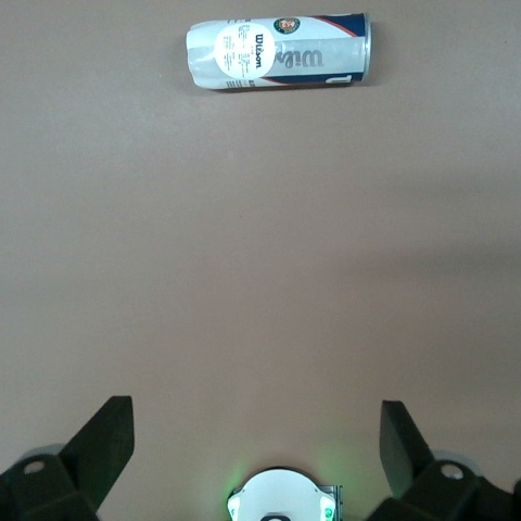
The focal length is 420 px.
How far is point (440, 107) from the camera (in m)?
0.55
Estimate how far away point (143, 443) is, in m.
0.73
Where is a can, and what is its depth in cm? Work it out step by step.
Position in the image: (289, 51)
Opposite edges: (188, 56), (370, 47)
Span in pixels = sqrt((370 - 188)^2 + (56 - 47)^2) = 182 px
True span: about 20.9 cm
Depth = focal length * true span / span in pixels = 420 * 20.9 / 182 = 48.2 cm
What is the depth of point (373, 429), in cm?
69.7
